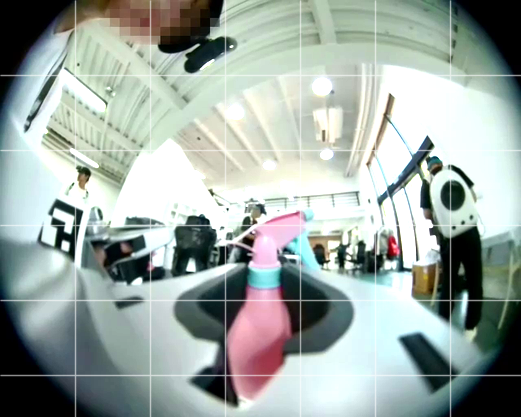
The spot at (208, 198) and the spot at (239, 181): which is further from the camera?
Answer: The spot at (239, 181) lies farther out.
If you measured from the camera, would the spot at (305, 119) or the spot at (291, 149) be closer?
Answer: The spot at (305, 119) is nearer.
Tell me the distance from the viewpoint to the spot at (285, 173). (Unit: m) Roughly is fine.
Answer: It's 6.6 m away.
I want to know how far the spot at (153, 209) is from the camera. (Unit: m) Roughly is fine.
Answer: Maybe 2.5 m.
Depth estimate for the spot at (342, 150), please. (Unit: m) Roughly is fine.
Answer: The depth is 5.0 m.
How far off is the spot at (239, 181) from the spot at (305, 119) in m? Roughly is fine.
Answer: About 5.1 m apart.
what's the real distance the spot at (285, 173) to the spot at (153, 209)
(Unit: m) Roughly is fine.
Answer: approx 6.0 m
